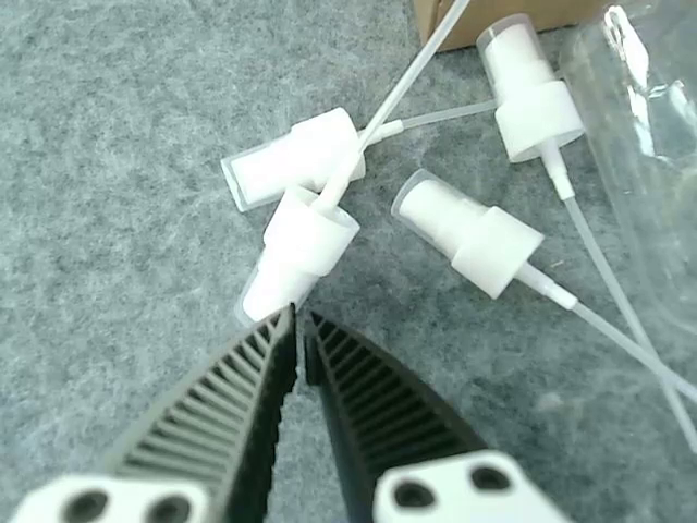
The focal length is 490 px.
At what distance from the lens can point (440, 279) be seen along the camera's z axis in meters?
0.151

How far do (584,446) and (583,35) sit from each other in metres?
0.124

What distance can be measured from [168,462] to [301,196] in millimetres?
72

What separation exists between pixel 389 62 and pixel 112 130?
92 mm

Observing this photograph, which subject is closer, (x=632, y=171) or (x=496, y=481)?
(x=496, y=481)

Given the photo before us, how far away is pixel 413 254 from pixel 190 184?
0.241 feet

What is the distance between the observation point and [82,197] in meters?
0.157

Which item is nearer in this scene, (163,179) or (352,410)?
(352,410)

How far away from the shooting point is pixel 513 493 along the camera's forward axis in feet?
0.232

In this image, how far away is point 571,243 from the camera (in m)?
0.150

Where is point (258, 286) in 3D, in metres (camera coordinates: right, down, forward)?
(-0.023, 0.008, 0.140)

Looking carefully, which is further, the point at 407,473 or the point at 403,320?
the point at 403,320

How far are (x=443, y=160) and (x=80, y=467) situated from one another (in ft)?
0.465

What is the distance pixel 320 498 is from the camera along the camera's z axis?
0.483ft

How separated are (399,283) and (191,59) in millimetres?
100

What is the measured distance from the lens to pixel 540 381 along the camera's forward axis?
0.146 meters

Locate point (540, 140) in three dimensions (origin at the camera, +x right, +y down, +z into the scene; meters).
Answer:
(0.055, -0.033, 0.139)

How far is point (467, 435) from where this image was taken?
0.088 meters

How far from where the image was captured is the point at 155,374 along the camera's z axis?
150mm

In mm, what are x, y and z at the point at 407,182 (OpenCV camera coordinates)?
(20, -23, 150)

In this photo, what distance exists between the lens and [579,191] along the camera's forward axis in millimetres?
152
